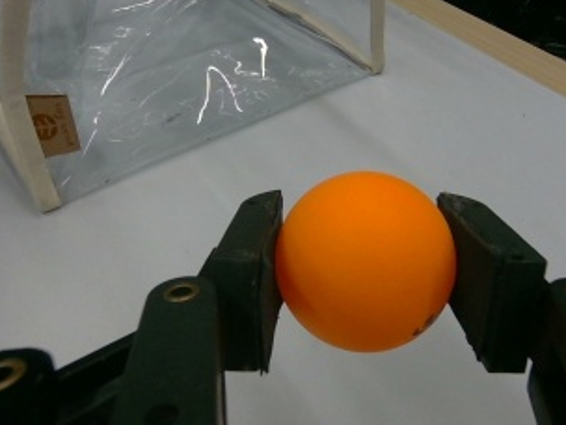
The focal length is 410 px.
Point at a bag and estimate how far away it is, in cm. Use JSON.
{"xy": [120, 68], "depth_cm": 30.7}
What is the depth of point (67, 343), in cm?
16.8
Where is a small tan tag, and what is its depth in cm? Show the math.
Location: (49, 107)
Endpoints: (46, 96), (62, 153)
Span in the image = √((62 − 46)² + (153 − 96)²) = 59 px
Actual span ≈ 2.9 cm
Depth = focal length × actual span / span in the image = 410 × 2.9 / 59 = 20.2 cm
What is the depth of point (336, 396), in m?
0.161
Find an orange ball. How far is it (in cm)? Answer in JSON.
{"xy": [363, 246], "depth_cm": 7.2}
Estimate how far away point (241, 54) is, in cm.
33.1
